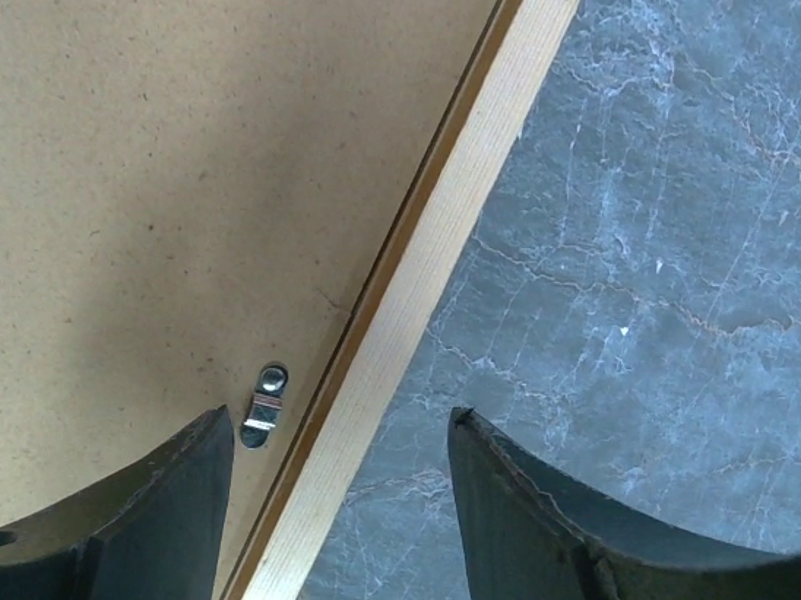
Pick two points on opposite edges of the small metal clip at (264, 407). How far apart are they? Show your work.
Real size ≈ 2.2 cm
Endpoints: (251, 447), (279, 365)
Apparent size = √((279 − 251)² + (447 − 365)²) = 87 px
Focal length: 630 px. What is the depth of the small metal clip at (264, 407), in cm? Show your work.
Distance from the camera = focal length × real size / apparent size = 630 × 2.2 / 87 = 15.9 cm
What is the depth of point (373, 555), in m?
0.20
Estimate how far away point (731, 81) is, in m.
0.20
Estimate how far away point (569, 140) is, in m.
0.18
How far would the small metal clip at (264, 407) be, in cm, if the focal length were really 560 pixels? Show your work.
Distance from the camera = focal length × real size / apparent size = 560 × 2.2 / 87 = 14.2 cm
